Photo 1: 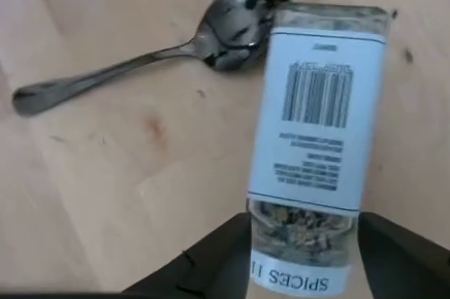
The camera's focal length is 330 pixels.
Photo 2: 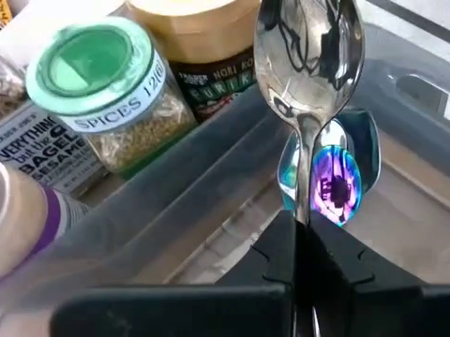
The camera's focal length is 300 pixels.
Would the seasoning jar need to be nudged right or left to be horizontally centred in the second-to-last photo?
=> left
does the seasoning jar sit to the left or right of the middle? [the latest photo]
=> left
